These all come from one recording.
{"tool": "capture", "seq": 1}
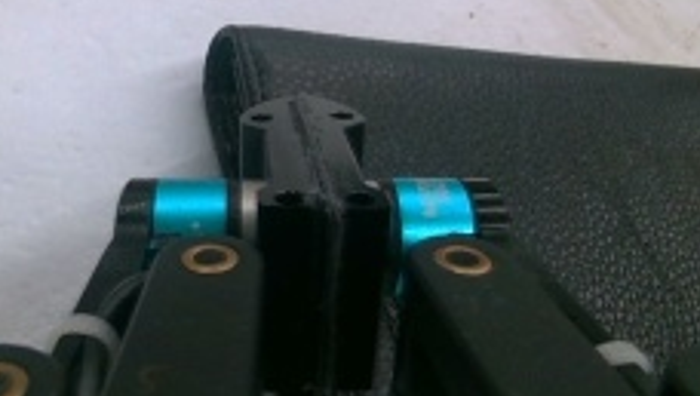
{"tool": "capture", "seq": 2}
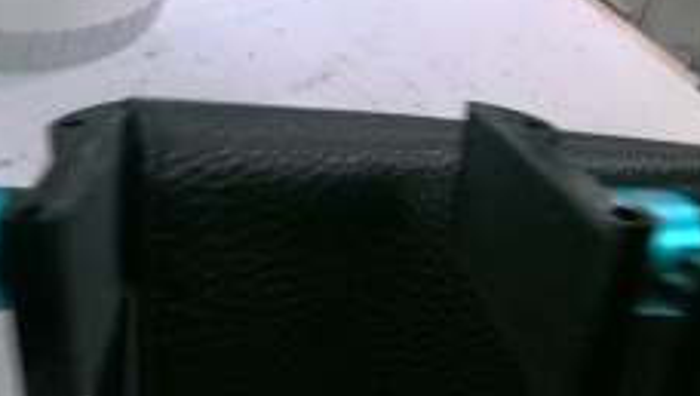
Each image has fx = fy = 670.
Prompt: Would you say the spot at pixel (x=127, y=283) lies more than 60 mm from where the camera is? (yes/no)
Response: Yes.

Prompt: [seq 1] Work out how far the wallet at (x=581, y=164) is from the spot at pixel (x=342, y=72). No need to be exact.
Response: ~68 mm

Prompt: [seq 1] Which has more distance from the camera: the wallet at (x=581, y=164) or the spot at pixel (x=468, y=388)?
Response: The wallet at (x=581, y=164) lies farther out.

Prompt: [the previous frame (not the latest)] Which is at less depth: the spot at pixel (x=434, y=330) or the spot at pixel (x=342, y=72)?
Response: The spot at pixel (x=434, y=330), I think.

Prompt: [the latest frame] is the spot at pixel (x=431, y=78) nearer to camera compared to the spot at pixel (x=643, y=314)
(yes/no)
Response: No.

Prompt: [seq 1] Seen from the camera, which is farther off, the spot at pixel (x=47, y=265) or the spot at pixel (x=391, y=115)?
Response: That would be the spot at pixel (x=391, y=115).

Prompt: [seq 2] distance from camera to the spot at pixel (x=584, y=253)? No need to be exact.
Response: I'd say 77 mm.

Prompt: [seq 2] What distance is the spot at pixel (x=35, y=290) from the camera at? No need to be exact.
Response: Roughly 65 mm.

